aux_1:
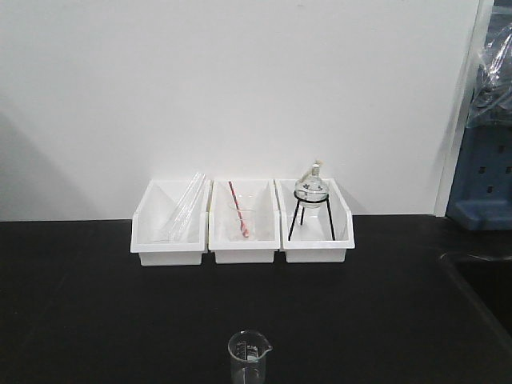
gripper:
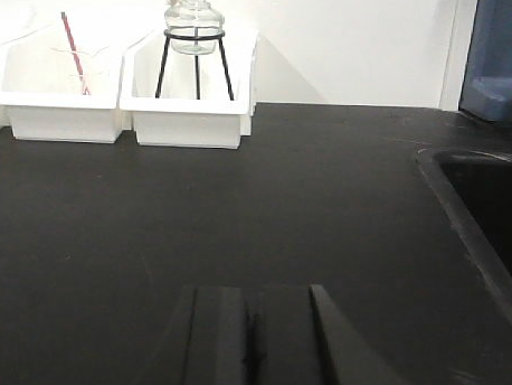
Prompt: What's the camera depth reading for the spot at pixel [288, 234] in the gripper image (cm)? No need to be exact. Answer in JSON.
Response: {"estimate_cm": 53}

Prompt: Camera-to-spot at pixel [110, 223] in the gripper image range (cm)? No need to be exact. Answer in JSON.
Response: {"estimate_cm": 53}

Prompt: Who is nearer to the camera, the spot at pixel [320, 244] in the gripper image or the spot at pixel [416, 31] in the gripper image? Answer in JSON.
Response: {"estimate": "spot at pixel [320, 244] in the gripper image"}

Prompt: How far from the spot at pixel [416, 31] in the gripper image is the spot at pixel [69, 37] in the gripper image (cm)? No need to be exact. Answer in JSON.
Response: {"estimate_cm": 51}

